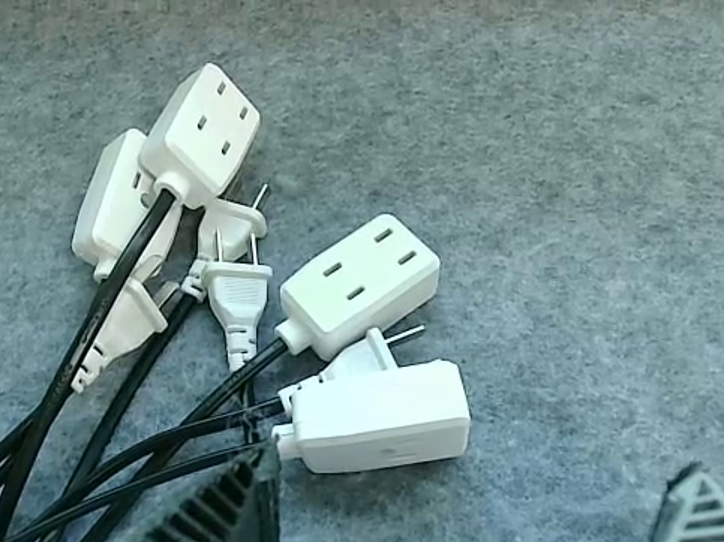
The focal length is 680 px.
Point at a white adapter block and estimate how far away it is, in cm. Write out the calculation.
Location: (405, 415)
Endpoints: (275, 438), (467, 405)
Apparent size = √((467 − 275)² + (438 − 405)²) = 195 px
Actual size ≈ 6.0 cm
Distance from the camera = focal length × actual size / apparent size = 680 × 6.0 / 195 = 20.9 cm
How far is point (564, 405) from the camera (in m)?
0.238
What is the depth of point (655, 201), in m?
0.277
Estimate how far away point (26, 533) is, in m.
0.210
